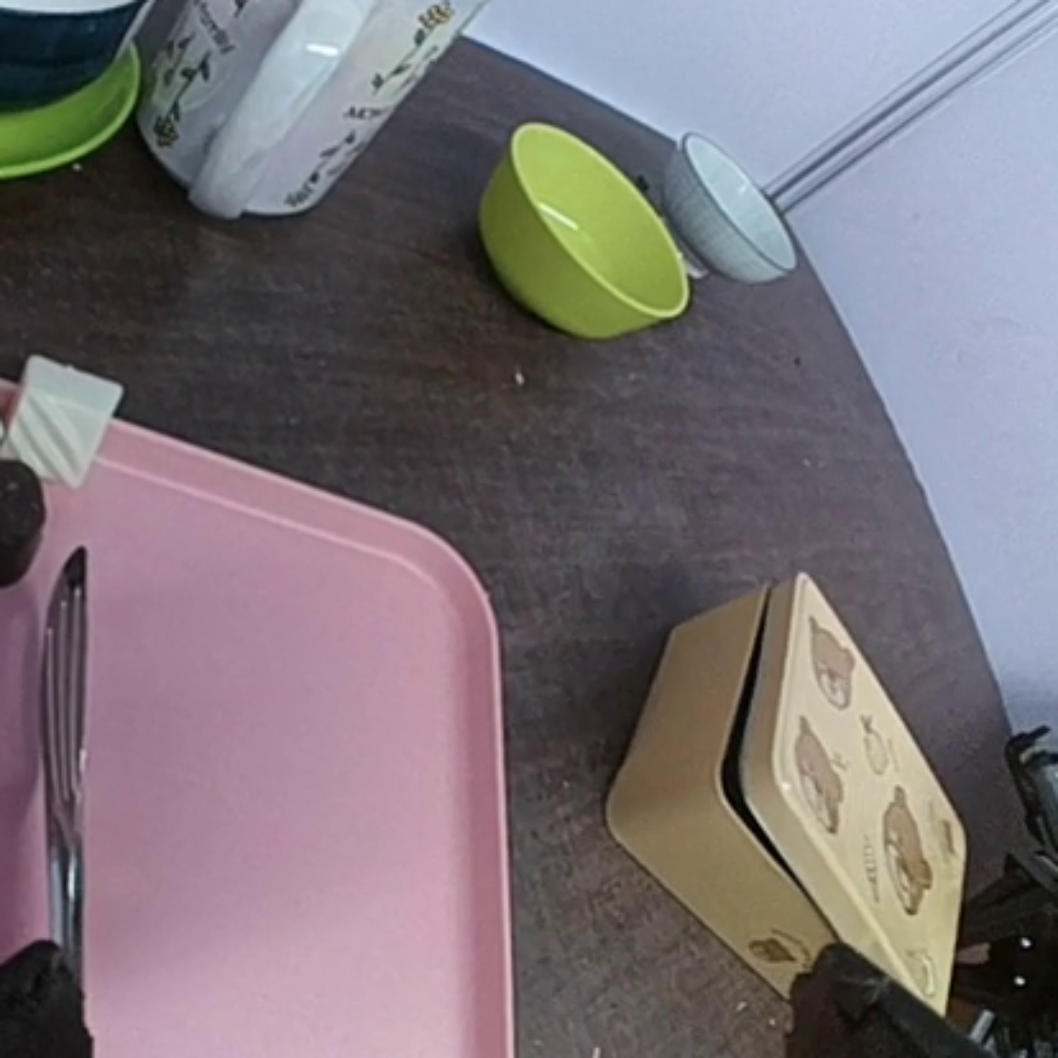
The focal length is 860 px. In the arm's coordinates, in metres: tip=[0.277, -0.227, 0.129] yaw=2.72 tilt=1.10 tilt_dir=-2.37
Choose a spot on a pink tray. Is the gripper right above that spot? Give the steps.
Pink tray: pixel (307, 767)
Where the gripper would land: (140, 999)
Gap right in the picture: about 0.040 m
Gap up in the picture: about 0.067 m
Picture right, in the arm's axes = (cos(yaw), sin(yaw)) = (cos(2.72), sin(2.72)) = (-0.912, 0.409)
Picture up, in the arm's axes = (-sin(yaw), cos(yaw)) = (-0.409, -0.912)
Move = gap right * picture right + gap up * picture up = 0.040 * (-0.912, 0.409) + 0.067 * (-0.409, -0.912) = (-0.064, -0.045) m
Goal = tip + move = (0.277, -0.227) + (-0.064, -0.045) = (0.213, -0.272) m
Length of the move = sqrt((-0.064)^2 + (-0.045)^2) = 0.078 m
Lined up (within 0.02 m)? 0.078 >= 0.02, so no
